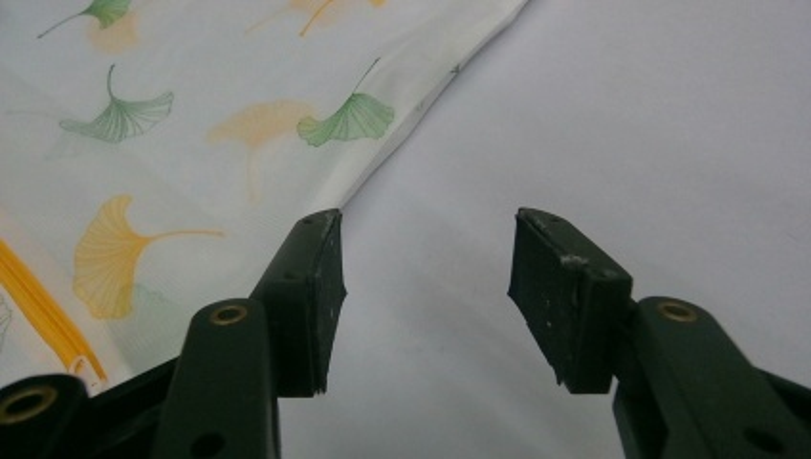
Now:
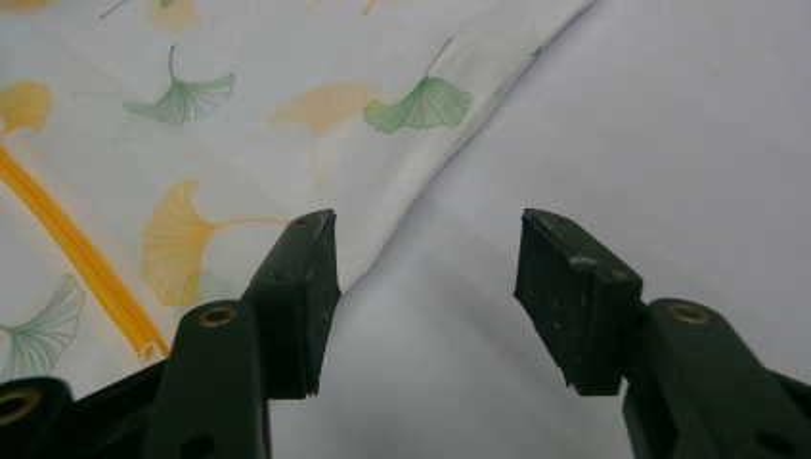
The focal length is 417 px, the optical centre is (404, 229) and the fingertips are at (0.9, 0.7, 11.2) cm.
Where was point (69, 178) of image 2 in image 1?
out of view
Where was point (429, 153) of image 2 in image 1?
[352, 165]
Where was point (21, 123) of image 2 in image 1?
out of view
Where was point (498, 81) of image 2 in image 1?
[419, 96]
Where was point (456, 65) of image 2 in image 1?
[381, 83]
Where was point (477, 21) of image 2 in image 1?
[402, 42]
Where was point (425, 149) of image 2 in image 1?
[349, 161]
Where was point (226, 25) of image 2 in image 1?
[167, 46]
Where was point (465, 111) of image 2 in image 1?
[388, 125]
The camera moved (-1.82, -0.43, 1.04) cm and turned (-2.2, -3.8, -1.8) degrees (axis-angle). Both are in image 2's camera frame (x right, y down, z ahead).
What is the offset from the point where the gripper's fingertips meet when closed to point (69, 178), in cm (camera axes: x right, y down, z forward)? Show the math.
Match in image 1: out of view, so can't triangulate
Depth ~ 19.5 cm
Right of the camera = (x - centre x) * depth / focal length = (69 - 404) * 19.5 / 417 = -15.7 cm
Down from the camera = (y - centre y) * depth / focal length = (178 - 229) * 19.5 / 417 = -2.4 cm
Offset = (right, down, depth) - fingertips = (-15.7, -2.4, 19.5) - (0.9, 0.7, 11.2) = (-16.6, -3.1, 8.3) cm
If I closed now, would that point be between the fingertips? no
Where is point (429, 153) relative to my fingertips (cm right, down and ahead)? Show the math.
Match in image 1: (352, 165)
Lens distortion: small
Without the rotation = (352, 165) rotated by (2.2, 3.8, 1.8) degrees = (382, 148)
Parallax in x = 382 - 429 = -47 px
Pixels from centre = 382 - 404 = -22 px
Depth = (focal length * move right - pixels from centre * move ahead) / parallax = (417 * (-1.82) - (-22) * 1.04) / (-47) = (-758.94 - (-22.88)) / (-47) = -736.06 / (-47) = 15.7 cm
Right of the camera = (x - centre x) * depth / focal length = (429 - 404) * 15.7 / 417 = 0.9 cm
Down from the camera = (y - centre y) * depth / focal length = (153 - 229) * 15.7 / 417 = -2.9 cm
Offset = (right, down, depth) - fingertips = (0.9, -2.9, 15.7) - (0.9, 0.7, 11.2) = (0.0, -3.6, 4.5) cm
If I closed now, would that point be between the fingertips? no
